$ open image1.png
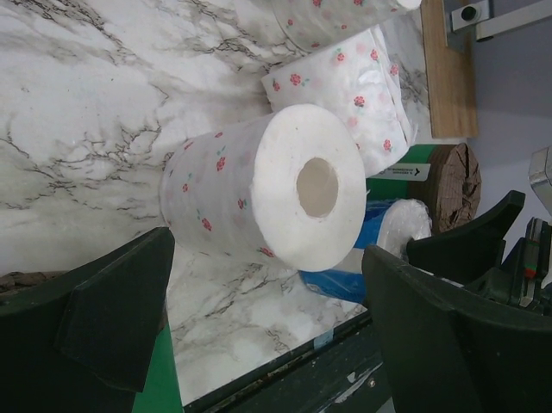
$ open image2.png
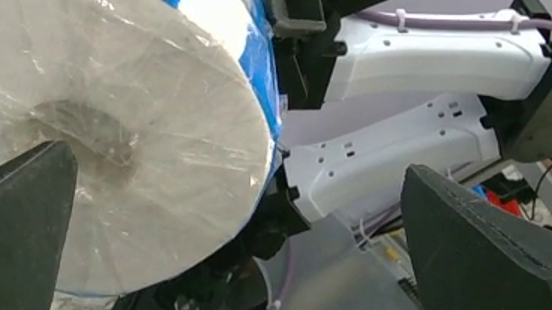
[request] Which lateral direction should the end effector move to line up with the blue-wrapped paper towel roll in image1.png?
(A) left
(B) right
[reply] B
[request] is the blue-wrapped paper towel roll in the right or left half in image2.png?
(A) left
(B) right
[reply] A
